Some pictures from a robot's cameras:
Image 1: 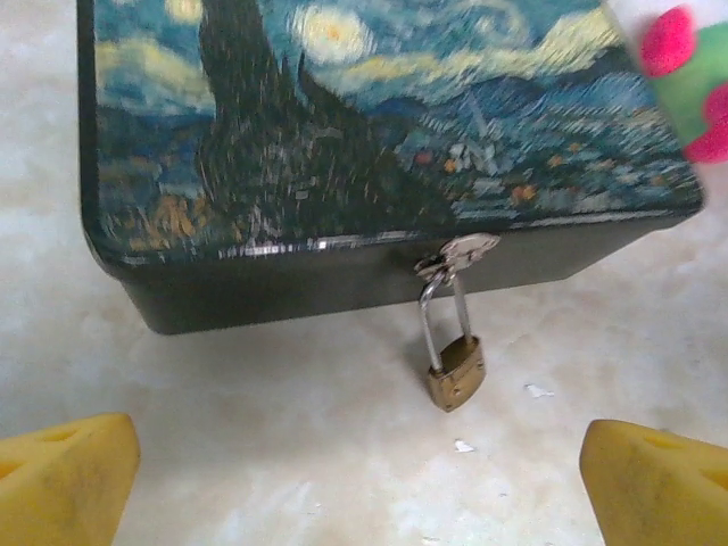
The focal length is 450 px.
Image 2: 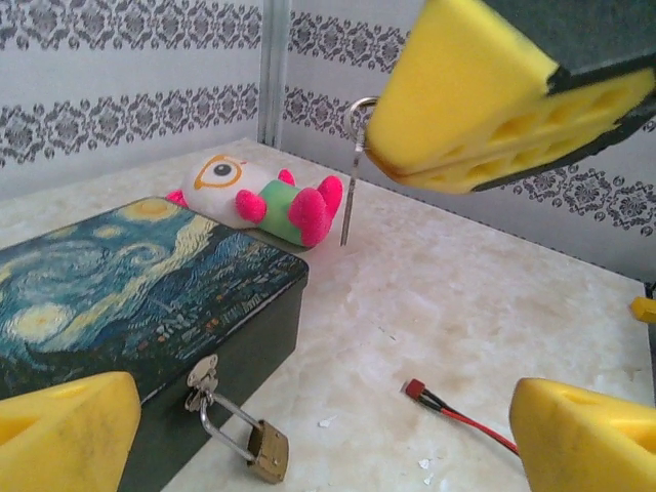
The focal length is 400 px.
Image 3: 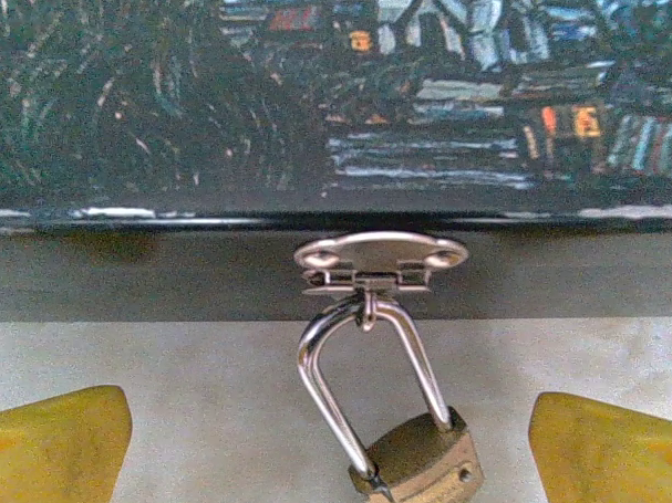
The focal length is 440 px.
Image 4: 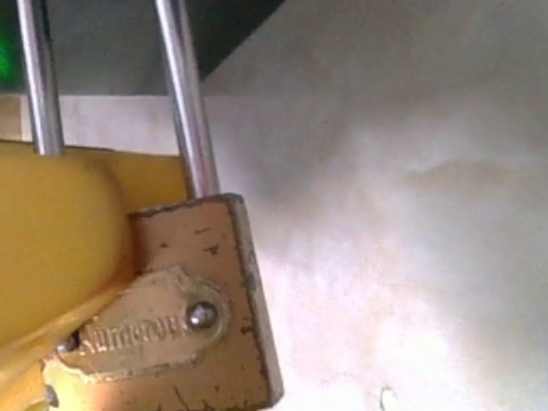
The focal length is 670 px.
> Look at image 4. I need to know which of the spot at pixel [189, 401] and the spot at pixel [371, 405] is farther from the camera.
the spot at pixel [371, 405]
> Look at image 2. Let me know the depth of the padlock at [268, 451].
245 mm
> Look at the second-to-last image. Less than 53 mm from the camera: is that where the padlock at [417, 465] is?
no
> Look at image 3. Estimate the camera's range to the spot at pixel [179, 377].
127 mm
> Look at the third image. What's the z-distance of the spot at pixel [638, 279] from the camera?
80 mm
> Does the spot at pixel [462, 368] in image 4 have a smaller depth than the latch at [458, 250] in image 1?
yes
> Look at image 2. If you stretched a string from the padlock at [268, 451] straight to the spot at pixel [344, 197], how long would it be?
444 mm
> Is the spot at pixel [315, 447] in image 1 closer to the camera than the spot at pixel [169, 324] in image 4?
no
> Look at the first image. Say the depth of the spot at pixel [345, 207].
145 mm
